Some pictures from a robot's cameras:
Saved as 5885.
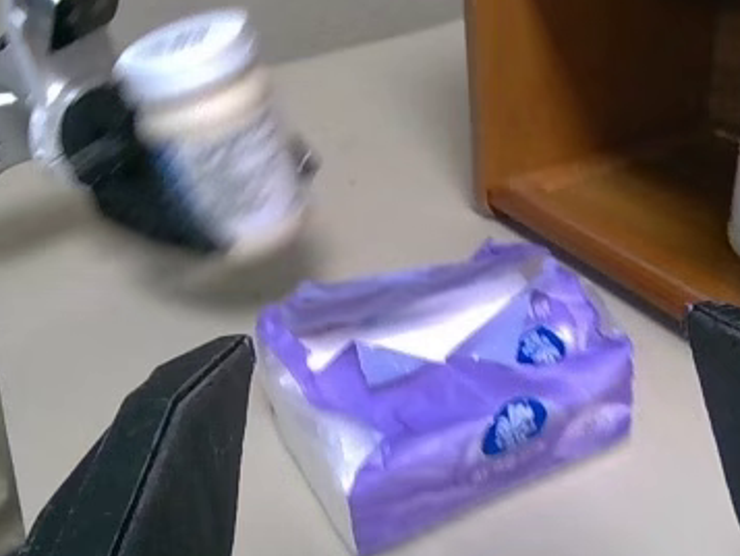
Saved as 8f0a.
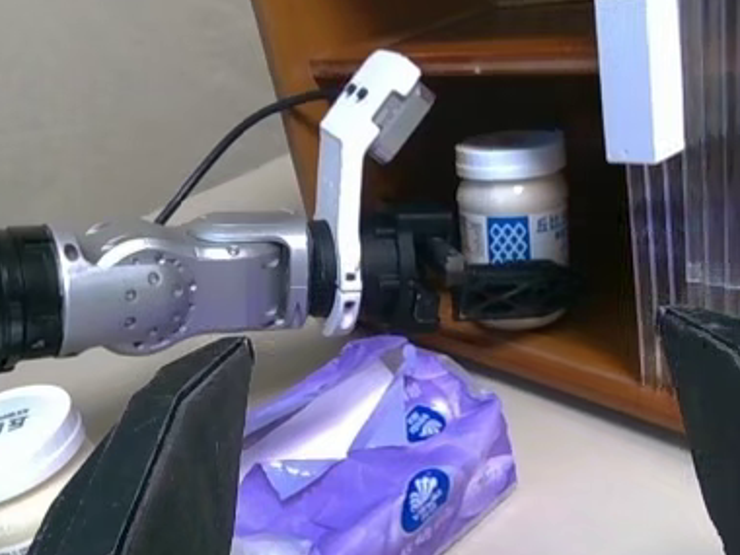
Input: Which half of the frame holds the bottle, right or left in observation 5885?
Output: left
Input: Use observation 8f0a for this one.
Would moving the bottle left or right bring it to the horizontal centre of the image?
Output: left
